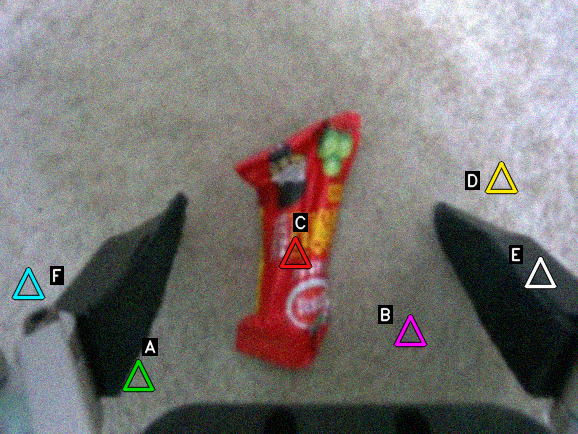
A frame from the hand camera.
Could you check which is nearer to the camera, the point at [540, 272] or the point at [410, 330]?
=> The point at [540, 272]
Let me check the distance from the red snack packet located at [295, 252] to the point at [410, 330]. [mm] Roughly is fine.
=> ~50 mm
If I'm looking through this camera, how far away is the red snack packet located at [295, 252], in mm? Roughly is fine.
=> ~106 mm
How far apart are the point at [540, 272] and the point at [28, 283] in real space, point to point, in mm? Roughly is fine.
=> ~186 mm
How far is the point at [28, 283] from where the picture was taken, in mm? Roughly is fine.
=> ~125 mm
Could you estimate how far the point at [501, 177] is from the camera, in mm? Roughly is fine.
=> ~126 mm
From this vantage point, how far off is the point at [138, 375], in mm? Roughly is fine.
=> ~112 mm
